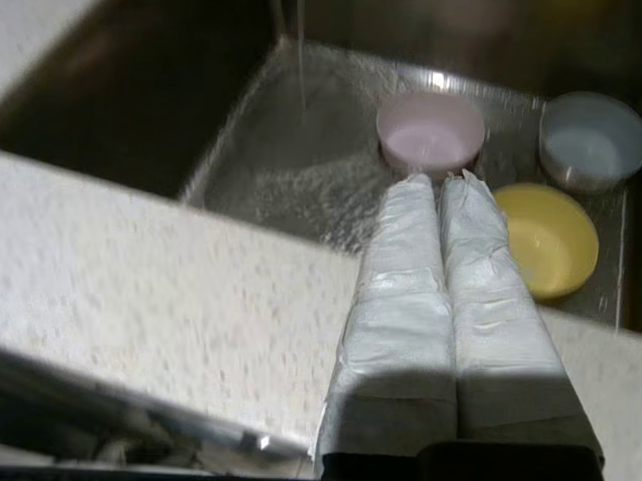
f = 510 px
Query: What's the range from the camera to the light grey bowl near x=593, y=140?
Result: About 49.5 centimetres from the camera.
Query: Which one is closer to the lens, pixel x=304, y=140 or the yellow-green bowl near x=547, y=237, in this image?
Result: Should be the yellow-green bowl near x=547, y=237.
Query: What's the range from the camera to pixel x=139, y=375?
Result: Estimated at 25.3 centimetres.
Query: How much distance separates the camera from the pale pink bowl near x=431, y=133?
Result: Estimated at 53.3 centimetres.
